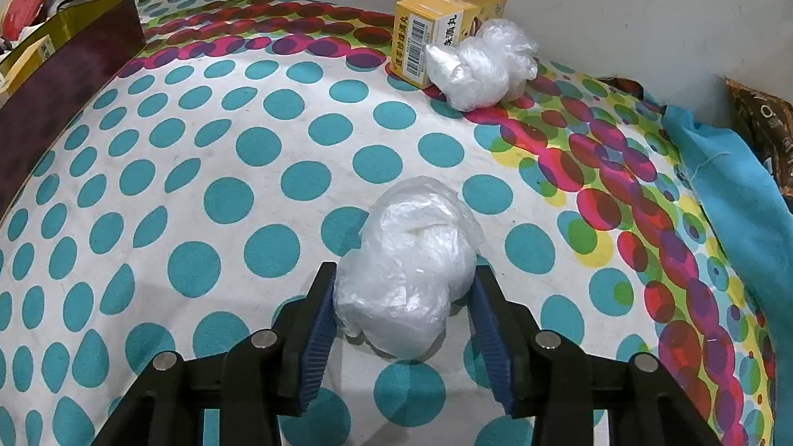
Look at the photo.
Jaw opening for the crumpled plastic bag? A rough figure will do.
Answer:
4 cm.
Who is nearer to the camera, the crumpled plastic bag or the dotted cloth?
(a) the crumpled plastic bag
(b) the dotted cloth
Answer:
(a) the crumpled plastic bag
